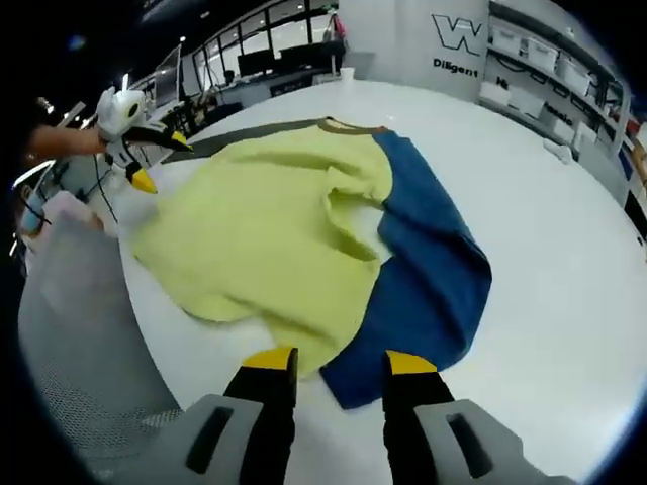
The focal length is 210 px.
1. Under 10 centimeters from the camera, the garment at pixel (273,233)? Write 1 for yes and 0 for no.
0
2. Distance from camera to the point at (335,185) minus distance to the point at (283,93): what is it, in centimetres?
-151.7 centimeters.
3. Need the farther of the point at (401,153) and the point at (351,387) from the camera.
The point at (401,153).
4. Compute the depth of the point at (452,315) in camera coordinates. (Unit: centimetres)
13.3 centimeters.
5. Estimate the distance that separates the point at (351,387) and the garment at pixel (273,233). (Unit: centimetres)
15.0 centimeters.
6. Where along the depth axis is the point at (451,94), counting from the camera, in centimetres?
166.2 centimeters.
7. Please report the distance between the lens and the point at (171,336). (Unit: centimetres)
13.9 centimeters.
